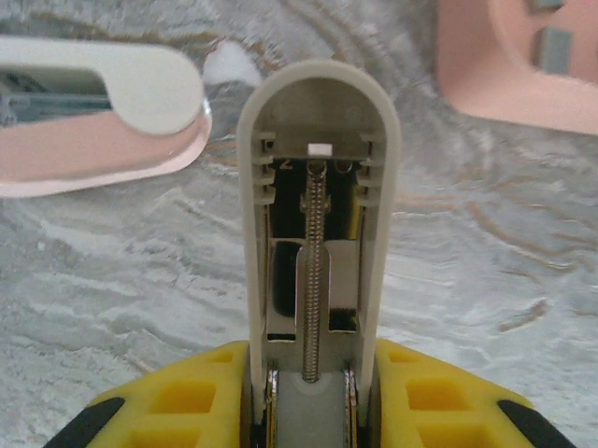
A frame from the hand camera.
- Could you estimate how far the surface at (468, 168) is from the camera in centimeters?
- ~14.5cm.
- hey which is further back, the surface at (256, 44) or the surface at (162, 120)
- The surface at (256, 44).
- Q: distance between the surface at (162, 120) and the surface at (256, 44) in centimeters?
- ~5.6cm.
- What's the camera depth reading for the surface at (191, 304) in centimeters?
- ~12.5cm.
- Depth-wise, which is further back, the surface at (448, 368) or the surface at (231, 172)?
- The surface at (231, 172).
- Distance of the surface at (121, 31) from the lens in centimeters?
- ~12.9cm.
